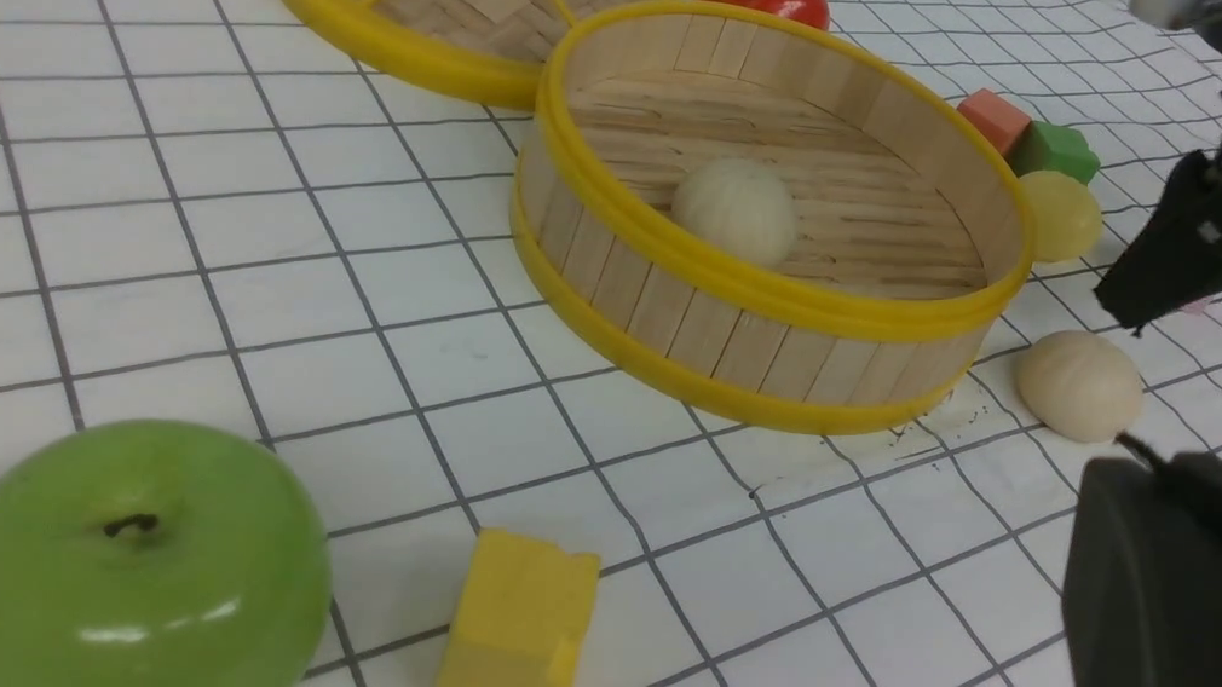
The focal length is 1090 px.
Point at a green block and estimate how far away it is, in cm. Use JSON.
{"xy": [1055, 153], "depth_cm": 59.7}
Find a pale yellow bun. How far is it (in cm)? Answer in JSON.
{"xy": [1061, 215], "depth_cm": 57.1}
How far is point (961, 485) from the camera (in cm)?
43.2
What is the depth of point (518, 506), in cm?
34.8
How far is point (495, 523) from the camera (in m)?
0.340
